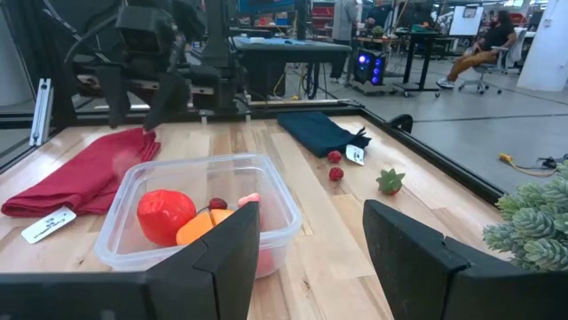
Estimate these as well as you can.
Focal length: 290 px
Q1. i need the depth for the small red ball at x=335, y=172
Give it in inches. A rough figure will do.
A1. 18 in.

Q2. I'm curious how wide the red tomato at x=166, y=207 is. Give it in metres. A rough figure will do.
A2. 0.05 m.

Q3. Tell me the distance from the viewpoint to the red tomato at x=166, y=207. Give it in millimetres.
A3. 296 mm.

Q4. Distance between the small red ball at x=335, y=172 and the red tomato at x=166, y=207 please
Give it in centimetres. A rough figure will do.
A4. 26 cm.

